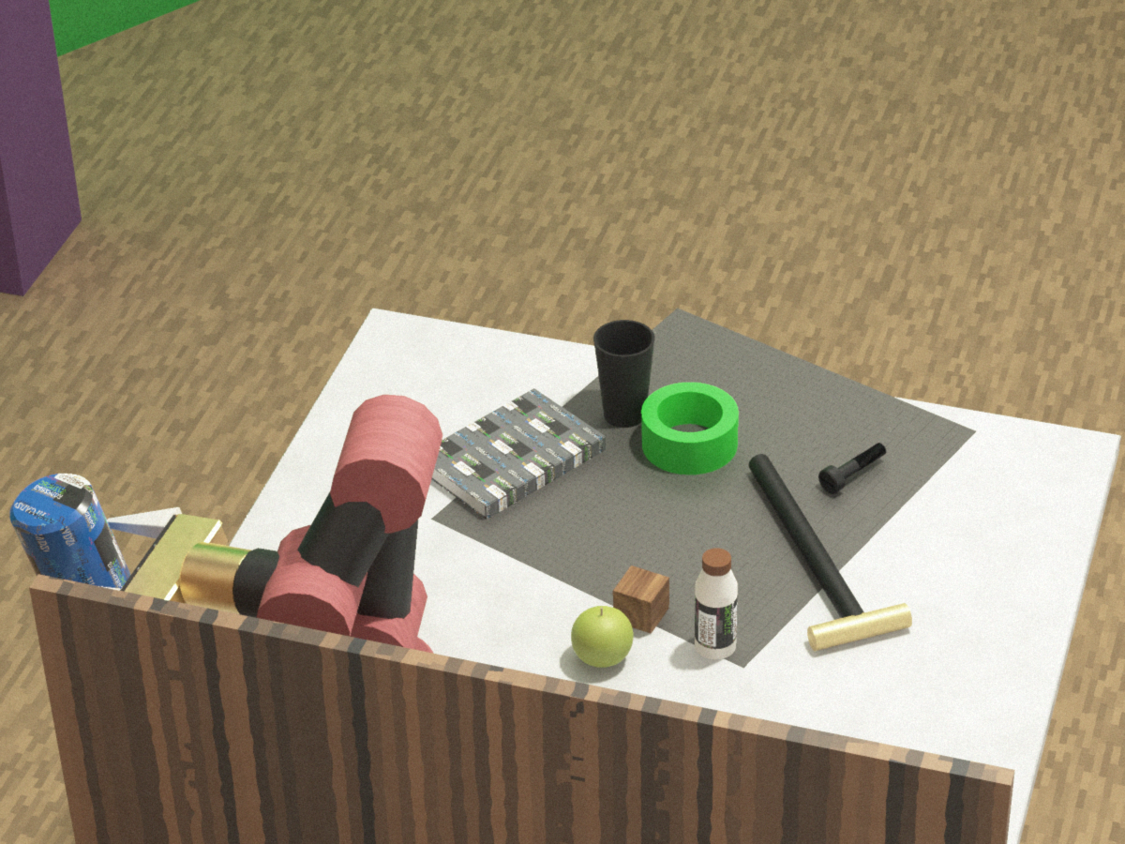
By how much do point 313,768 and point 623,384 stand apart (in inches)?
28.58

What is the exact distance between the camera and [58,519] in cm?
293.0

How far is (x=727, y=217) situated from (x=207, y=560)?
8.062ft

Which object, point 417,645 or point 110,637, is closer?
point 110,637

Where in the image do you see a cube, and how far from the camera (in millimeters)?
[642, 597], 3097 millimeters

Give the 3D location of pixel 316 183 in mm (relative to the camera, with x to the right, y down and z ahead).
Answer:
(-451, -437, 5329)

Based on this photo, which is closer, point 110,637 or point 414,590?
point 110,637

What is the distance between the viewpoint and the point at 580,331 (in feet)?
16.267

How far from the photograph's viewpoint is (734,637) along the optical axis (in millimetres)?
3082

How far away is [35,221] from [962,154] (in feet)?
5.531

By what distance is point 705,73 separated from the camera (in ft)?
18.361

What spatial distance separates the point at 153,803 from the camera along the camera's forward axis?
2.918 meters

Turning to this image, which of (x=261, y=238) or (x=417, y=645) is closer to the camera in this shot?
(x=417, y=645)

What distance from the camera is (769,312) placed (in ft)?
16.367

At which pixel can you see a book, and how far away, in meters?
(514,453), 3.331 meters

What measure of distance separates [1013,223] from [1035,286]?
0.191 m

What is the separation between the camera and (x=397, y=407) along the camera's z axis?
2.861m

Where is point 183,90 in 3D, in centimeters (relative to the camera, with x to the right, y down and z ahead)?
(-72.8, -63.6, 558.9)

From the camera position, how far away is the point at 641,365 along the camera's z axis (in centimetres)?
333.6
